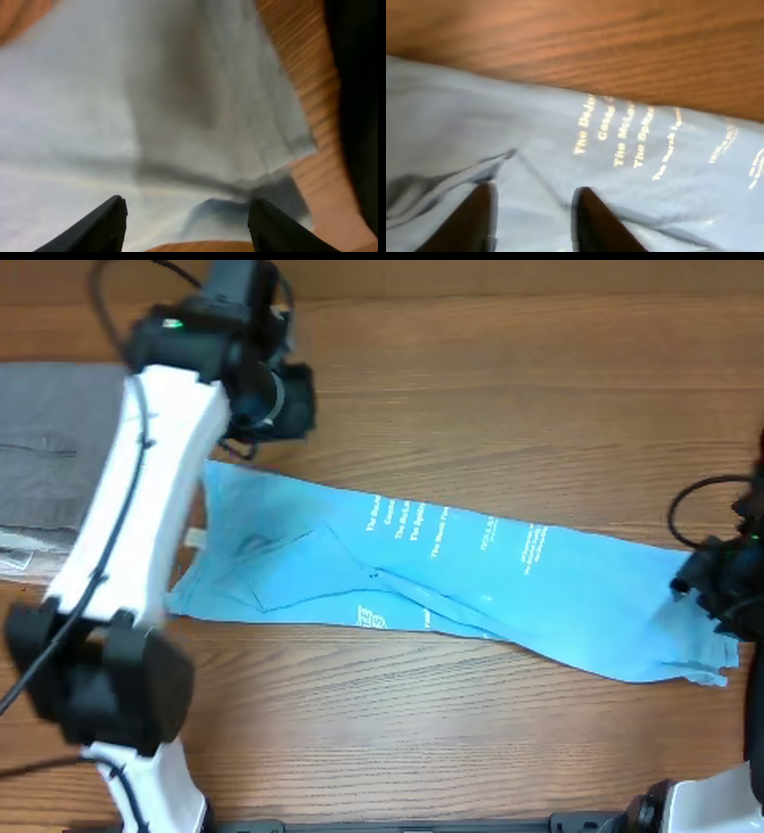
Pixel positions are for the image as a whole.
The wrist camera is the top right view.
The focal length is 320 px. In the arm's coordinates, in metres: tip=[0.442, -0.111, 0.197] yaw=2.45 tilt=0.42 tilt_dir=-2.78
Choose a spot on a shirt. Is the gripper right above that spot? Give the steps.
Shirt: pixel (515, 124)
Where the gripper would land: (487, 103)
Offset right in the picture ≈ 0.025 m
Offset up in the picture ≈ -0.019 m
Picture right, in the arm's axes = (cos(yaw), sin(yaw)) = (cos(2.45), sin(2.45)) = (-0.770, 0.638)
Picture up, in the arm's axes = (-sin(yaw), cos(yaw)) = (-0.638, -0.770)
Move = offset right × picture right + offset up × picture up = 0.025 × (-0.770, 0.638) + (-0.019) × (-0.638, -0.770) = (-0.007, 0.031) m
Target = tip + move = (0.442, -0.111) + (-0.007, 0.031) = (0.435, -0.080) m
Distance to move = √((-0.007)² + 0.031²) = 0.032 m
Lined up (within 0.02 m)? 0.032 ≥ 0.02, so no
